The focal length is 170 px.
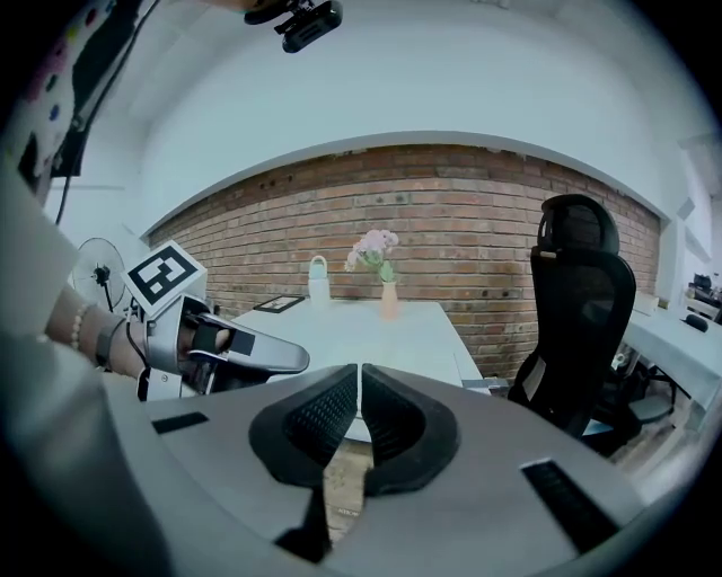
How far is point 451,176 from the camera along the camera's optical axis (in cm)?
59.0

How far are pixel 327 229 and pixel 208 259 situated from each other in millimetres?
1004

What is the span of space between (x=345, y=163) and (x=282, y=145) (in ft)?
0.954

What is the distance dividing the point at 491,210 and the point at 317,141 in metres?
0.763

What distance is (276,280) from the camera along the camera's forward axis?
876mm

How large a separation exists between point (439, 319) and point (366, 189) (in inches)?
23.52

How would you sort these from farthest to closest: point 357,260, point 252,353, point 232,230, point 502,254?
point 232,230, point 502,254, point 357,260, point 252,353

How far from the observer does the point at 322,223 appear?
756 millimetres

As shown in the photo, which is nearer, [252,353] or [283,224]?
[252,353]

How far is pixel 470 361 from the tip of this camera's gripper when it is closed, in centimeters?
33.8

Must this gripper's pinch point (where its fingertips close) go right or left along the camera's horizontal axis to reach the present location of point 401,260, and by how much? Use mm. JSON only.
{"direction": "right", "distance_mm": 175}

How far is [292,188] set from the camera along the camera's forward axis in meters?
0.751

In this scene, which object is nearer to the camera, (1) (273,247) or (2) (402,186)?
(2) (402,186)

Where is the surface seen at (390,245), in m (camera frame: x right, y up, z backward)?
(0.093, 0.126, -0.531)

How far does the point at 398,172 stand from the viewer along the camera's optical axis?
2.085 feet

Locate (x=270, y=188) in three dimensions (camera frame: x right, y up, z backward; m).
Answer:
(-0.488, 0.513, -0.776)

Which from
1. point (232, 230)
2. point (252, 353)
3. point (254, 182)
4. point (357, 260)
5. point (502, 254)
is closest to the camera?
point (252, 353)

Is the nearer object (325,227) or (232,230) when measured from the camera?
(325,227)

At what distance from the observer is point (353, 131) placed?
0.511 m

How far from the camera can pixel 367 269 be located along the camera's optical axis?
753mm

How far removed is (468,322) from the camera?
69.8cm

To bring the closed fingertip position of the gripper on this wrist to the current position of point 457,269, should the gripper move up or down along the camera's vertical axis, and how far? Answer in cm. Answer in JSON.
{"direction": "up", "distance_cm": 11.6}

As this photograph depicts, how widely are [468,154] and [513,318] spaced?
767mm

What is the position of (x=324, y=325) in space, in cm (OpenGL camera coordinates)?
(-12.1, -13.1, -53.6)

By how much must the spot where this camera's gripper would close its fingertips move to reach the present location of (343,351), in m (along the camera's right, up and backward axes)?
(-0.037, -0.107, -0.286)

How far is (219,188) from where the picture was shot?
76.3 centimetres

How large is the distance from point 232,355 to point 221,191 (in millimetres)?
1300
